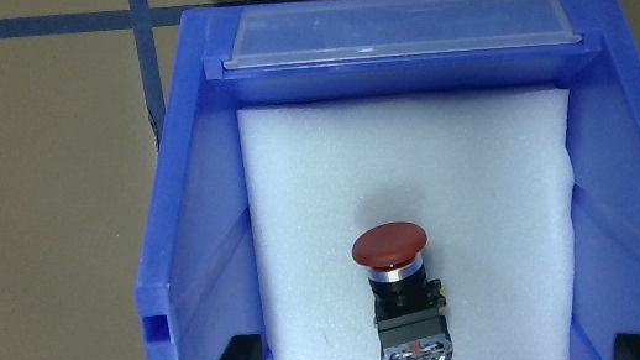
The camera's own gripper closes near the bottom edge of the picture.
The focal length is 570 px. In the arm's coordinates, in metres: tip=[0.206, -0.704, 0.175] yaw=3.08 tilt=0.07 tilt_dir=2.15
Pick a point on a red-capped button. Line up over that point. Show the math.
Red-capped button: pixel (391, 245)
Going straight down, the gripper lands at: (412, 202)
Error right in the picture ≈ -0.013 m
Error up in the picture ≈ -0.013 m
Picture right, in the arm's axes = (cos(yaw), sin(yaw)) = (cos(3.08), sin(3.08)) = (-0.998, 0.062)
Picture up, in the arm's axes = (-sin(yaw), cos(yaw)) = (-0.062, -0.998)
Move = error right * picture right + error up * picture up = -0.013 * (-0.998, 0.062) + (-0.013) * (-0.062, -0.998) = (0.014, 0.012) m
New position = tip + move = (0.206, -0.704) + (0.014, 0.012) = (0.220, -0.692) m
Length of the move = sqrt(0.014^2 + 0.012^2) = 0.018 m
Lined up to begin with (within 0.02 m)? 0.018 < 0.02, so yes
